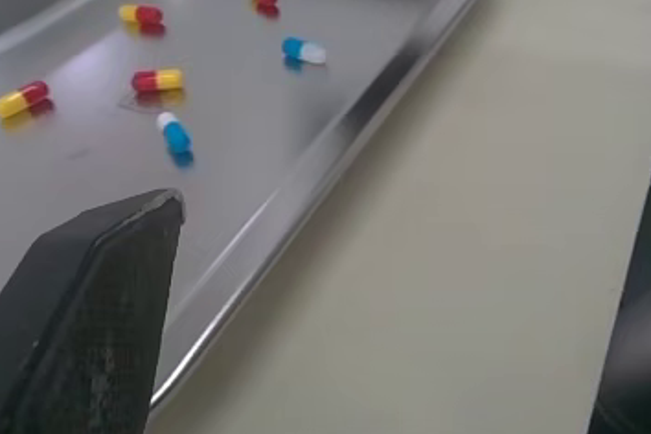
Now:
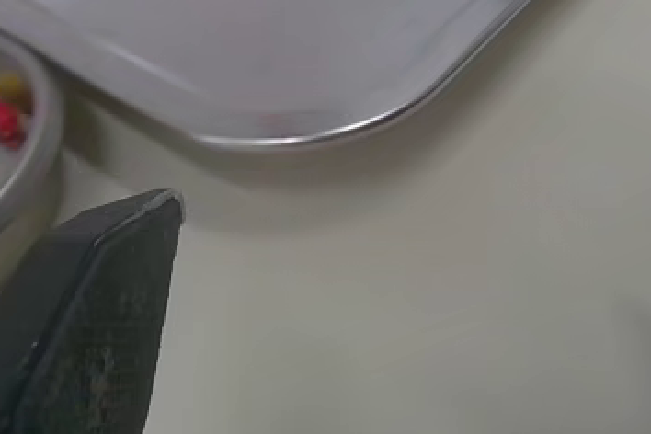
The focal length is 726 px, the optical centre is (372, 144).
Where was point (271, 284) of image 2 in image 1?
out of view
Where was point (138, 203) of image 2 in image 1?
on the gripper
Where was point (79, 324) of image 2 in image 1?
on the gripper
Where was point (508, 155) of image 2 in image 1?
[293, 427]
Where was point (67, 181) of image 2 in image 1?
out of view
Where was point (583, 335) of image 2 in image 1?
out of view
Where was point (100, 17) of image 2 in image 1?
out of view
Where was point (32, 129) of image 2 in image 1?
out of view
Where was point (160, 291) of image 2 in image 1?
on the gripper
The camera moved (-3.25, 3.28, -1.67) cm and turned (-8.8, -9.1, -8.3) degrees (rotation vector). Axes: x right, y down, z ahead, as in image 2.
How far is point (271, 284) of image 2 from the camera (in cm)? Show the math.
Match in image 1: out of view, so can't triangulate
Estimated depth ≈ 15.7 cm
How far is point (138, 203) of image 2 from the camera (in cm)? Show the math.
Match in image 1: it moves with the camera, so can't triangulate
Estimated depth ≈ 9.2 cm
